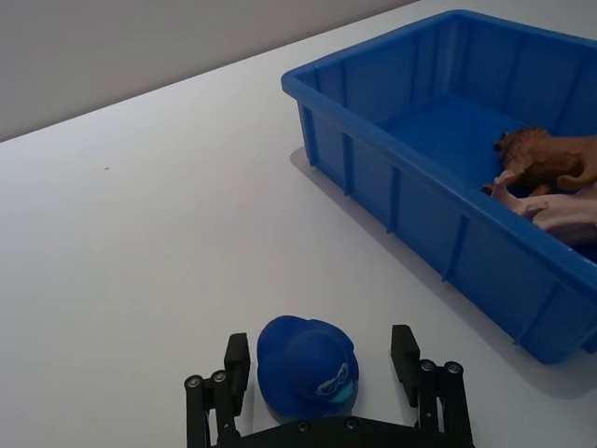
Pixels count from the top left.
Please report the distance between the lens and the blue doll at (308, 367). 14.2 cm
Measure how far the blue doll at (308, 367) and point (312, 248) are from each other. 10.2 cm
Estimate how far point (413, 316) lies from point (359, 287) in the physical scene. 3.4 cm
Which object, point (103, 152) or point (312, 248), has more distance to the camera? point (103, 152)
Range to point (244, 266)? 23.3 cm
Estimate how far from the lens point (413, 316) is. 19.5 cm
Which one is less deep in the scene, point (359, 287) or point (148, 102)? point (359, 287)
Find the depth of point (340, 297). 20.9 cm
